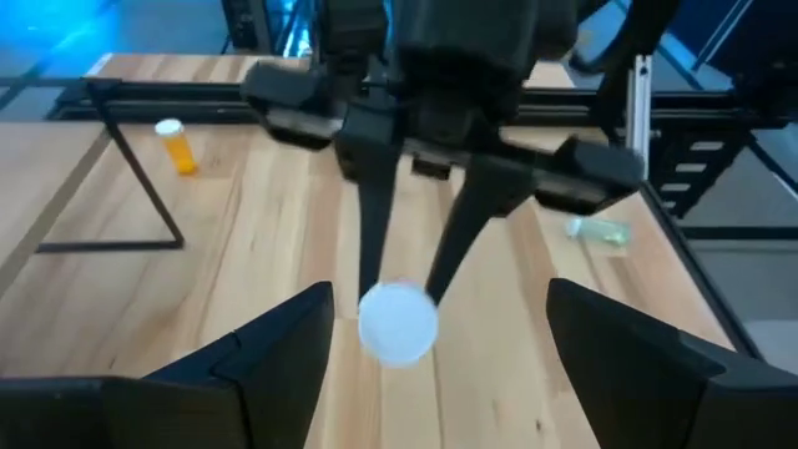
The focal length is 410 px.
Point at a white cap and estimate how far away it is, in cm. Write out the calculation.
Position in the image: (397, 322)
Opposite edges: (398, 283), (398, 367)
Size in the image = 367 − 283 = 84 px
Real size ≈ 2.8 cm
Depth = focal length × real size / size in the image = 410 × 2.8 / 84 = 13.7 cm
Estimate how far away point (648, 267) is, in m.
0.42
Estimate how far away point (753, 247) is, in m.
1.60
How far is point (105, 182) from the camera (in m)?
0.46
